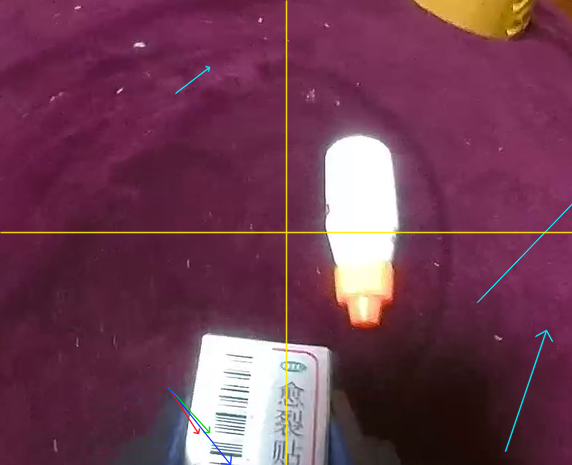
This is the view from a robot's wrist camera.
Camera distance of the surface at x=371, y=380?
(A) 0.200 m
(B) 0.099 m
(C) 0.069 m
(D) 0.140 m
(D)
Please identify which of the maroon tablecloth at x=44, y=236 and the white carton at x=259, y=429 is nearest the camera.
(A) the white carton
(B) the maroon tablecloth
(A)
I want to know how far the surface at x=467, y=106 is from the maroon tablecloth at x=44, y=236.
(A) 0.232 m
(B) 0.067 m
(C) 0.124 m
(A)
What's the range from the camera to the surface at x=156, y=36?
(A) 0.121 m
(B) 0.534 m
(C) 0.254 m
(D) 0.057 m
(C)
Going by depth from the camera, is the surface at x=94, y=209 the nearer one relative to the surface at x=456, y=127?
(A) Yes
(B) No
(A)
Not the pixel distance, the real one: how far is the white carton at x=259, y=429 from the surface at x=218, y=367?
0.019 m
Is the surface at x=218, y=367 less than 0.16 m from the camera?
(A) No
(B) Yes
(B)
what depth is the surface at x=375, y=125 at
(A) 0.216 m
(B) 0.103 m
(A)
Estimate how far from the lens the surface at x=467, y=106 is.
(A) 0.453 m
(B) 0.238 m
(B)
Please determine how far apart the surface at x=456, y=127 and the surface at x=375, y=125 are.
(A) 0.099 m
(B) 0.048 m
(B)
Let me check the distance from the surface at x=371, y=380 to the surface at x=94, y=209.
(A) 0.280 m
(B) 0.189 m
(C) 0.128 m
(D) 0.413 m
(C)
